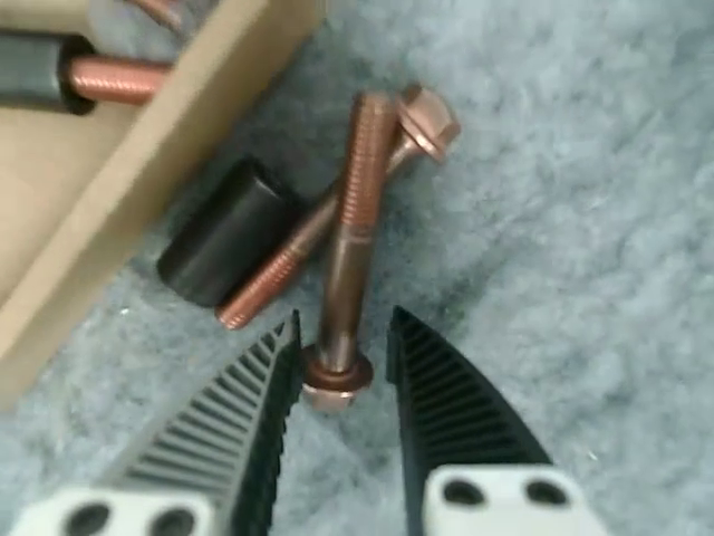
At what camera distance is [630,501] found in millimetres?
134

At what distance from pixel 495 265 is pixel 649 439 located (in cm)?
6.1

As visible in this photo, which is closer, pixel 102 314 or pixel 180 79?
pixel 180 79

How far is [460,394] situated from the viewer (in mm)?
95

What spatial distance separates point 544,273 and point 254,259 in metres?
0.070

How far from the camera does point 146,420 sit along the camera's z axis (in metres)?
0.145

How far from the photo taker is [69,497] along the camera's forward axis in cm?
7.2

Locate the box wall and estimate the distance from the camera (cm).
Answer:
(135, 189), 9.1 cm

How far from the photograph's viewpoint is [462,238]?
12.2 cm

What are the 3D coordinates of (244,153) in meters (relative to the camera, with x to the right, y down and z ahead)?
(-0.027, -0.029, 0.123)

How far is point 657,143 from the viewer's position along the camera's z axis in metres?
0.112

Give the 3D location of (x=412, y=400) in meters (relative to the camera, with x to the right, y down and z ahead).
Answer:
(0.011, 0.024, 0.095)

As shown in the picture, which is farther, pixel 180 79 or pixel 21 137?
pixel 21 137

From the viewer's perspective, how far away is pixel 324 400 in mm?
122

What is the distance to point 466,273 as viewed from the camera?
124 millimetres

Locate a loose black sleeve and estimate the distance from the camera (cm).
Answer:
(223, 241), 11.3 cm

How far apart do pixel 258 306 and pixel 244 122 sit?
0.147 ft

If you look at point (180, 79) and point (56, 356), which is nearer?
point (180, 79)
